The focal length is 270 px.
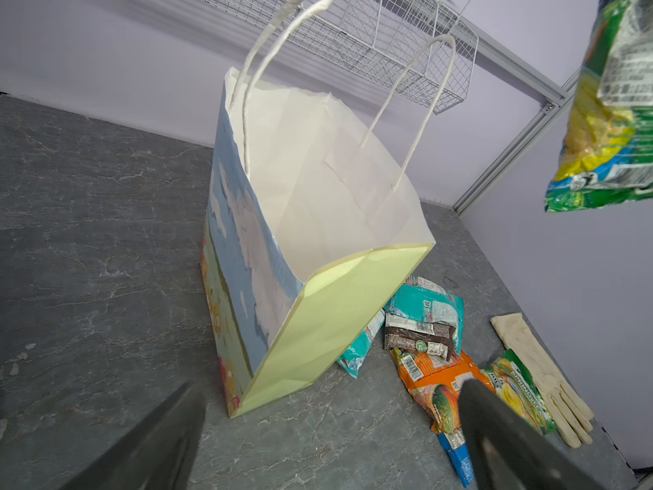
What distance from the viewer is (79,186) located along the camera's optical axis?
409 millimetres

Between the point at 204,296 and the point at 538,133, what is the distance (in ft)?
3.161

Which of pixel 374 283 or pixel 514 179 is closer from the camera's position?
pixel 374 283

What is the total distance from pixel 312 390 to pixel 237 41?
1.866 ft

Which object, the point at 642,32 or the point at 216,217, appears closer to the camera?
the point at 642,32

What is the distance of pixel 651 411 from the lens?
22.84 inches

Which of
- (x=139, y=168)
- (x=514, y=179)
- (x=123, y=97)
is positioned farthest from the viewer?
(x=514, y=179)

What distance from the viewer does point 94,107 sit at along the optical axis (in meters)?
0.518

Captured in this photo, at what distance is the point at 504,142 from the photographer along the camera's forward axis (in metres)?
0.839

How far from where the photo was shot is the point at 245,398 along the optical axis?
0.887 ft

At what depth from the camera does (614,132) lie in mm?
133

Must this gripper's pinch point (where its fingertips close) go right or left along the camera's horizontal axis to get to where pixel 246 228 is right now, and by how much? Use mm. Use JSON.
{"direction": "left", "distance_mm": 52}

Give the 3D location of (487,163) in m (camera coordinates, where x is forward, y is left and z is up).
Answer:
(0.885, -0.519, 0.247)

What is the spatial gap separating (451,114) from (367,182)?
58.3 cm

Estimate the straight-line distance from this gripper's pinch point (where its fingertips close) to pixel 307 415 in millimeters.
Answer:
297

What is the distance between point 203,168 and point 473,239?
79.4 cm

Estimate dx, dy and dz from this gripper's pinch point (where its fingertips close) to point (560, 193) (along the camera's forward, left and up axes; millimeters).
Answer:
(58, -131, 77)

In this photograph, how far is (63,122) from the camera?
468 mm

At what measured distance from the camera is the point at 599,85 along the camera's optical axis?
0.129 meters

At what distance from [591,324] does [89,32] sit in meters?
1.174

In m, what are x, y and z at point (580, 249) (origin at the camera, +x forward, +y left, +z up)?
(0.701, -0.649, -0.011)

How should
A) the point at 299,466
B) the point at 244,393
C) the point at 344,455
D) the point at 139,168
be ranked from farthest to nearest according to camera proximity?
the point at 139,168, the point at 344,455, the point at 299,466, the point at 244,393

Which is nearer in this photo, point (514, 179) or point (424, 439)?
point (424, 439)

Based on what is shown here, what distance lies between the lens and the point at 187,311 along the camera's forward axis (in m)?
0.366

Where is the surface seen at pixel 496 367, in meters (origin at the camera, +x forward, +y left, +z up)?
(0.513, -0.314, -0.211)

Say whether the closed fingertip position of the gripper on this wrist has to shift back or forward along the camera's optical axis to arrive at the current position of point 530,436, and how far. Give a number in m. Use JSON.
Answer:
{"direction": "back", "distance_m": 0.026}

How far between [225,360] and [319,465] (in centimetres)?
15.8
